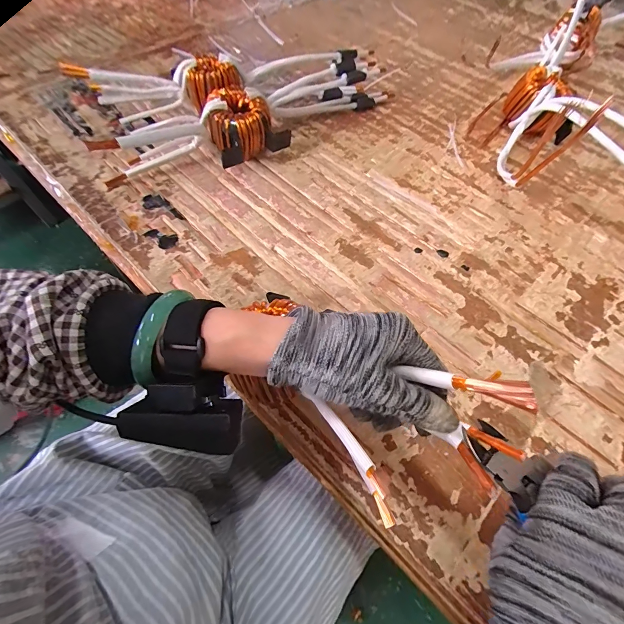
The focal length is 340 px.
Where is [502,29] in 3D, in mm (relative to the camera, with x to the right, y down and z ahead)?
(401, -595, 719)

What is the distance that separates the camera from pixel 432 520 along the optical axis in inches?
10.80

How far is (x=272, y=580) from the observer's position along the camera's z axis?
33.9 cm

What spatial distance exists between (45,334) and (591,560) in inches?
11.62

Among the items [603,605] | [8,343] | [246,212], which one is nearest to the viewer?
[603,605]

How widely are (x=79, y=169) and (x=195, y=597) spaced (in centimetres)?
53.4

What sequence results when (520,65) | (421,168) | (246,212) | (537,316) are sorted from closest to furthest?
(537,316), (246,212), (421,168), (520,65)

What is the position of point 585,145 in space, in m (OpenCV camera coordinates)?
(0.421, -0.256, 0.526)

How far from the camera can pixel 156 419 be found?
0.673 feet

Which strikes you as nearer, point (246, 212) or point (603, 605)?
point (603, 605)

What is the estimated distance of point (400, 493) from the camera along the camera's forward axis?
282 mm

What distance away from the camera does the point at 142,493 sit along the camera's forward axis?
0.36 metres

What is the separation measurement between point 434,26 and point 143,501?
3.125 feet

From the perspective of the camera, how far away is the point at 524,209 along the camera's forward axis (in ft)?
1.49

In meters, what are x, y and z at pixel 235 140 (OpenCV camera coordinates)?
(-0.098, -0.220, 0.438)

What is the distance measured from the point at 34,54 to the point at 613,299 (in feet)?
3.46

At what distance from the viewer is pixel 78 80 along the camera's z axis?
49.2 cm

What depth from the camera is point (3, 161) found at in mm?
1460

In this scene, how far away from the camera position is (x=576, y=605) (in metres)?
0.15

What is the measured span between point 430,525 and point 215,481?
28.8 centimetres

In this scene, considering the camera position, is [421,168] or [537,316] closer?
[537,316]

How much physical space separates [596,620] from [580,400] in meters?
0.24

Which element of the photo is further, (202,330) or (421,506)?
(421,506)
